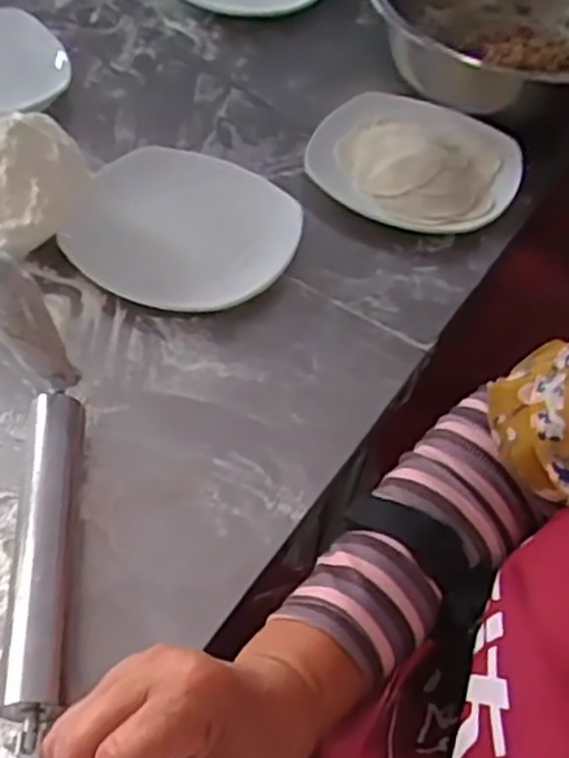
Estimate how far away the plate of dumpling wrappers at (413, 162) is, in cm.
72.1
